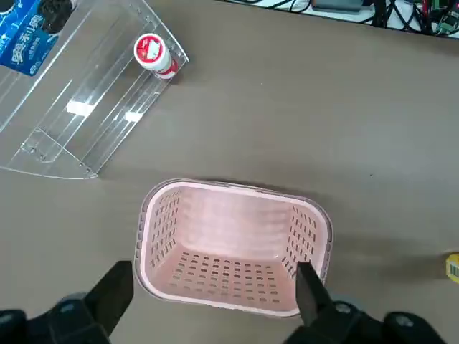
camera image wise should i go up or down to be aiming at the small red-white can at pixel column 152, row 53
up

You're trying to reach the small red-white can at pixel column 152, row 53. Move left or right?
left

